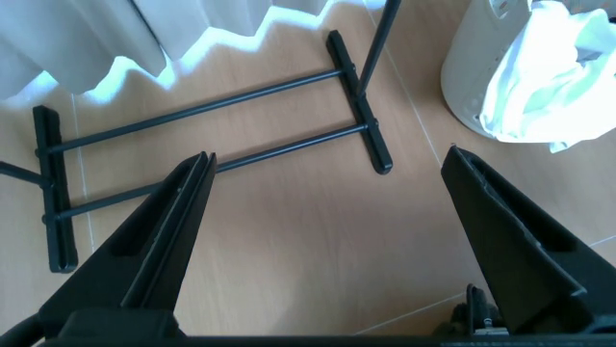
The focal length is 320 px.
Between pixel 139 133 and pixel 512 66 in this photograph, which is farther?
pixel 139 133

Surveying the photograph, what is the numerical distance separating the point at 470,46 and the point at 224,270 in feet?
2.327

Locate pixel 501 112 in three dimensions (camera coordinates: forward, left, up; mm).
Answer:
(538, -334, 104)

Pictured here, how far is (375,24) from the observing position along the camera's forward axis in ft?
2.949

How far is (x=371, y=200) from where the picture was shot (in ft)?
2.487

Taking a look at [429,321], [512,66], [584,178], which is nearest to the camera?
[512,66]

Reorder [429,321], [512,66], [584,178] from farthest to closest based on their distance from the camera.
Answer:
[584,178] > [429,321] > [512,66]

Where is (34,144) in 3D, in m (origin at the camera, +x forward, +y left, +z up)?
(0.775, 0.677, 0.072)

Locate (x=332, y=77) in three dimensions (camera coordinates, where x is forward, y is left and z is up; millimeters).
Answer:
(839, -69, 254)

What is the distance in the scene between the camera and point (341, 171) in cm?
77.6

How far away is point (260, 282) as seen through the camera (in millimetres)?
700

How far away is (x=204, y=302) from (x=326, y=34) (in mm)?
756

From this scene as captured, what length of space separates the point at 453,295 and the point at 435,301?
44mm

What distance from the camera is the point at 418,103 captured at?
2.731ft

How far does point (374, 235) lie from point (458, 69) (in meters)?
0.425

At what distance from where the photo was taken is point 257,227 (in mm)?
734

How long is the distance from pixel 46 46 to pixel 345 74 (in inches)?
26.36

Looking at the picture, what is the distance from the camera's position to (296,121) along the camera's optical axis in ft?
2.657

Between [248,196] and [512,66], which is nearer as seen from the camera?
[512,66]

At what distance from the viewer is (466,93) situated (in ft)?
2.306

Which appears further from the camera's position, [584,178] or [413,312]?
[584,178]

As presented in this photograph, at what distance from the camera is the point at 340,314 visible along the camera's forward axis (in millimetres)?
684

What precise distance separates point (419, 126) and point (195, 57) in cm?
62.5
